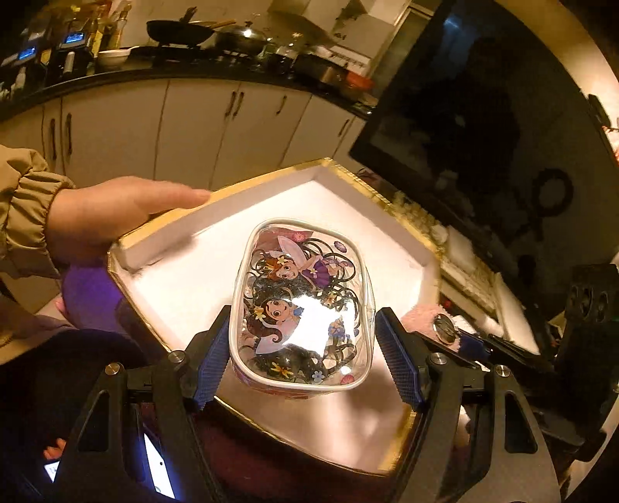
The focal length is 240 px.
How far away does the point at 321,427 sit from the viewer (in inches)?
5.25

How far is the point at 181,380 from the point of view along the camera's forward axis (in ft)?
0.212

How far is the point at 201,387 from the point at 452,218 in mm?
467

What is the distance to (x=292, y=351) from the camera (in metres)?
0.096

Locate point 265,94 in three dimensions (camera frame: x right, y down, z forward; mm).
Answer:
(-209, -816, 1022)

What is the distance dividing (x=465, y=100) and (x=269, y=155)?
1.430 meters

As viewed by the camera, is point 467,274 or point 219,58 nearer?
point 467,274

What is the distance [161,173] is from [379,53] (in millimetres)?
1975

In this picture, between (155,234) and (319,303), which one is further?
(155,234)

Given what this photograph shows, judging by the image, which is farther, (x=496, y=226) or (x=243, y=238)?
(x=496, y=226)

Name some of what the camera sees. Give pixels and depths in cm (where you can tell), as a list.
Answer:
- clear cartoon-printed pouch [302, 306]
- dark screen [464, 136]: 29.8 cm
- white gold-rimmed box [163, 283]: 15.3 cm

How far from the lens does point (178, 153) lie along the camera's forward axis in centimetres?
82.4

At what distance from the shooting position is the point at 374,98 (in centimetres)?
150.3

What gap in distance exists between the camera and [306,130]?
5.032ft

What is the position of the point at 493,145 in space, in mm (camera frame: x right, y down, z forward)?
(319, -183, 281)

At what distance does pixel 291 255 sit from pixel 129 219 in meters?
0.109

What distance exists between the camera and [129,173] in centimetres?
65.7

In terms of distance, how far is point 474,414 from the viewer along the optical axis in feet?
0.185
